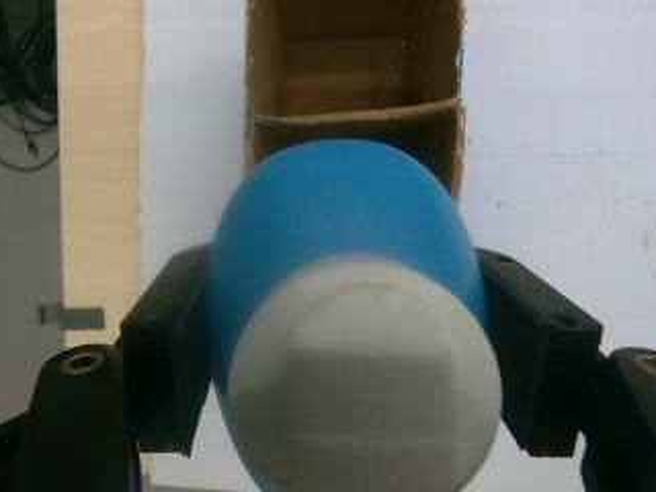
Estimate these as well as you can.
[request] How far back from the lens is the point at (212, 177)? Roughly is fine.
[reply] around 15 inches
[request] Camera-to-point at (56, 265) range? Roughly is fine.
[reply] around 43 inches
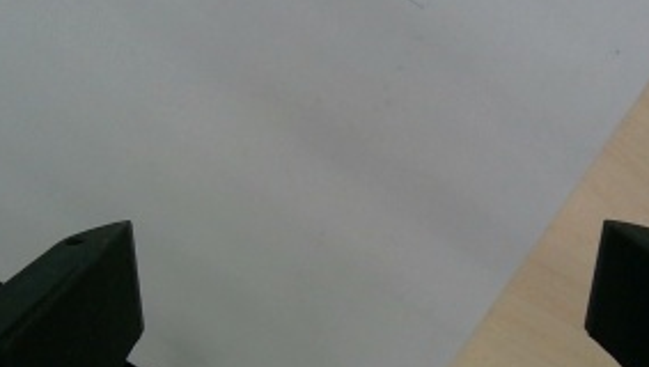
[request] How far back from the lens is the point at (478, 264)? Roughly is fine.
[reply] around 12 inches
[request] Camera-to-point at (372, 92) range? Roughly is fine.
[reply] around 11 inches
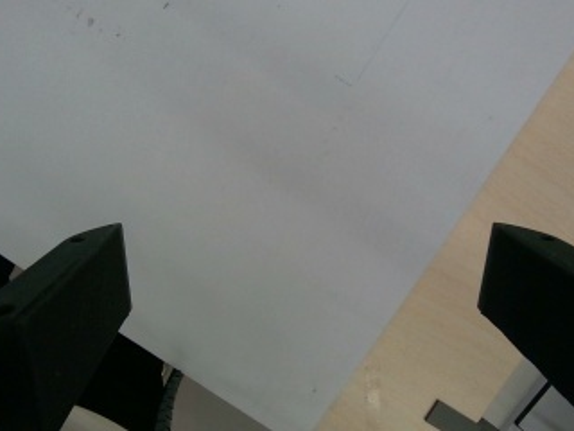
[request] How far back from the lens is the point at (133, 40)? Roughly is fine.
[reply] around 12 inches
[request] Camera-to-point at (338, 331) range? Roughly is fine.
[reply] around 12 inches
